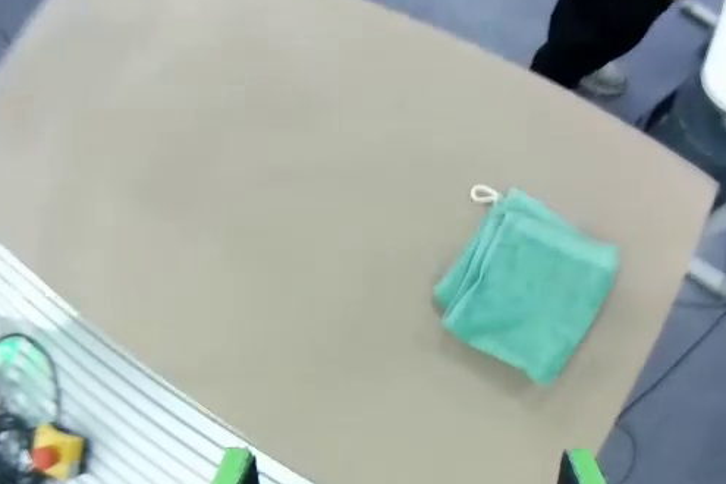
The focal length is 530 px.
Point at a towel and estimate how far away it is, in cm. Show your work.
Pixel: (527, 285)
Opposite edges: (462, 250), (591, 321)
Apparent size = sqrt((591 - 462)^2 + (321 - 250)^2) = 147 px
Real size: about 17.3 cm
Distance = focal length * real size / apparent size = 530 * 17.3 / 147 = 62.4 cm
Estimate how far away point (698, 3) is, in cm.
162.9
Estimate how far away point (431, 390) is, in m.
0.621
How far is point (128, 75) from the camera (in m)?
0.688
